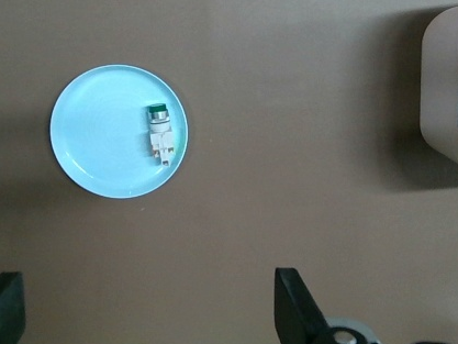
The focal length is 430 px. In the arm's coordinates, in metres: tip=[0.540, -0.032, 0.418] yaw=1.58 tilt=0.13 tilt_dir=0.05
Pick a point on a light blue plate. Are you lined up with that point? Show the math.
Light blue plate: at (100, 135)
Going straight down, the gripper lands at: (168, 99)
Offset right in the image ≈ -0.095 m
Offset up in the image ≈ -0.049 m
Image right, in the arm's axes = (cos(yaw), sin(yaw)) = (cos(1.58), sin(1.58)) = (-0.009, 1.000)
Image up, in the arm's axes = (-sin(yaw), cos(yaw)) = (-1.000, -0.009)
Move = offset right × image right + offset up × image up = -0.095 × (-0.009, 1.000) + (-0.049) × (-1.000, -0.009) = (0.050, -0.095) m
New position = tip + move = (0.540, -0.032) + (0.050, -0.095) = (0.590, -0.127) m
Distance to move = √(0.050² + (-0.095)²) = 0.107 m
Lined up (within 0.02 m)? 0.107 ≥ 0.02, so no
